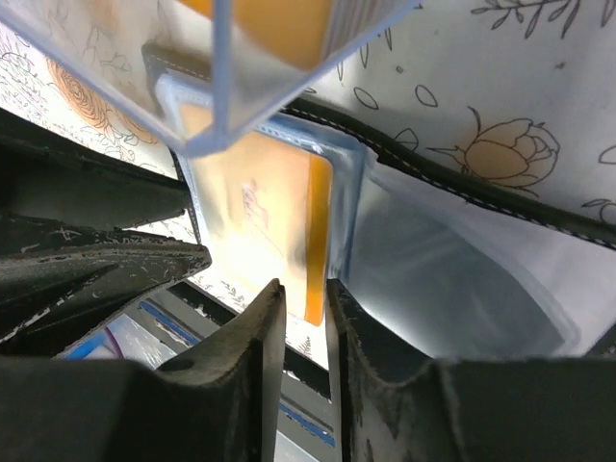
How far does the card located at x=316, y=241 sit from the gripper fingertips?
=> About 2.1 centimeters
